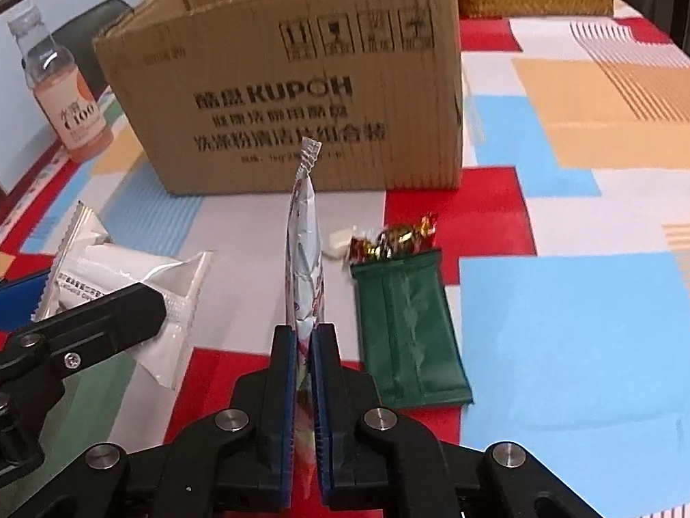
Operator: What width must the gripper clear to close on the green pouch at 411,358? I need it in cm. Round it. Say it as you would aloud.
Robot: five centimetres
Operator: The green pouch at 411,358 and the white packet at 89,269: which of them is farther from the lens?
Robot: the green pouch
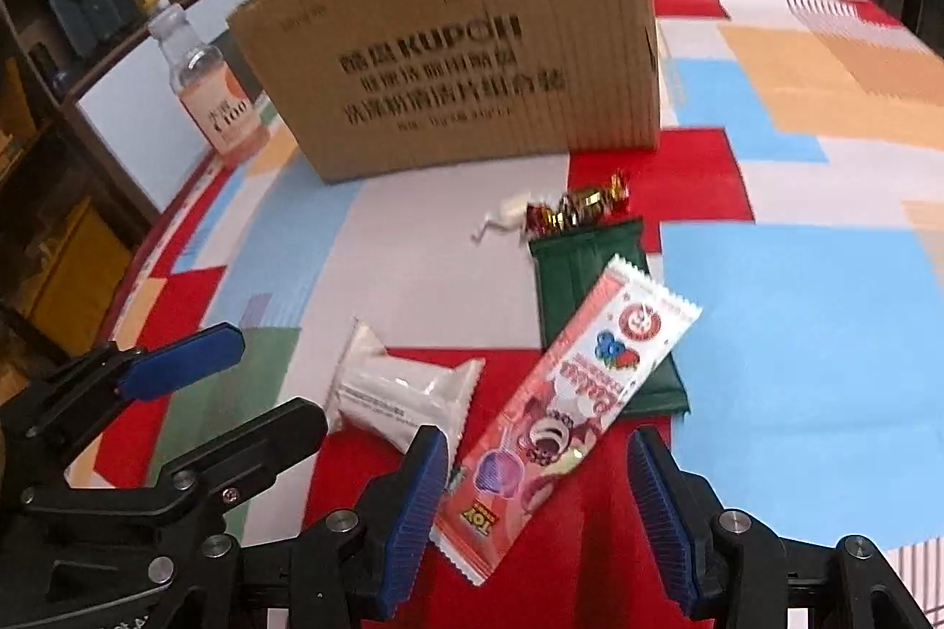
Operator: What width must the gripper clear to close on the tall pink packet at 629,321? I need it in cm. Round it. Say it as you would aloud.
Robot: three centimetres
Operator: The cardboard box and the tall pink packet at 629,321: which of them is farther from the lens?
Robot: the cardboard box
